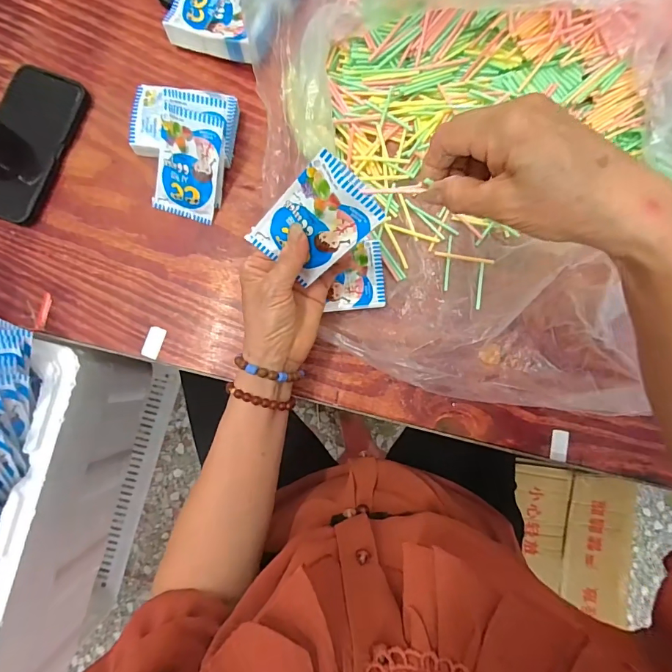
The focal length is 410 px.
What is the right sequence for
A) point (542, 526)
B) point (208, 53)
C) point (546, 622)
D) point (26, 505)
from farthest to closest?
point (542, 526)
point (208, 53)
point (26, 505)
point (546, 622)

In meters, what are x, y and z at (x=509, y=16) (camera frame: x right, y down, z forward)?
(0.172, -0.317, 0.405)

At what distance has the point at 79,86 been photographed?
1.438 ft

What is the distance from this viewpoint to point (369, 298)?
421 millimetres

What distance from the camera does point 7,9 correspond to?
0.46 m

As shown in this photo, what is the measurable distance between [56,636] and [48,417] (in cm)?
31.7

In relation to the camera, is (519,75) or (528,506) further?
(528,506)

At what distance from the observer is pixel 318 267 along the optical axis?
34.4cm

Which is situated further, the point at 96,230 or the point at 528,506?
the point at 528,506

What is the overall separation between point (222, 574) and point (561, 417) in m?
0.36

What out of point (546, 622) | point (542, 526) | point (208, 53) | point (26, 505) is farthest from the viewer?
point (542, 526)

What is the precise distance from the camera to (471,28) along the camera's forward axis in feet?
1.39

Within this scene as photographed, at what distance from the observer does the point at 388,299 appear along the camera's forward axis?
0.44m

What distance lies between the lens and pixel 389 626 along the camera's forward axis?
233 mm

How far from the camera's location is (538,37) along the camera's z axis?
40.5 cm

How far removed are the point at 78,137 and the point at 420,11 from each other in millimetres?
392

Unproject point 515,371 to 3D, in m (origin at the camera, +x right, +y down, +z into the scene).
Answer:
(0.190, 0.038, 0.433)

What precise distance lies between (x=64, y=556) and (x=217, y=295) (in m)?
0.36

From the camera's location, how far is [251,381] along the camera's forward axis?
346 millimetres

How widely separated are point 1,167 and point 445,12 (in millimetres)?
609

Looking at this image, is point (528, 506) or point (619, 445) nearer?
point (619, 445)

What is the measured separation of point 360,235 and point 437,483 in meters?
0.30

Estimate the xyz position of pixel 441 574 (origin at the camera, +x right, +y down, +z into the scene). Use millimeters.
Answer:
(59, 134, 228)
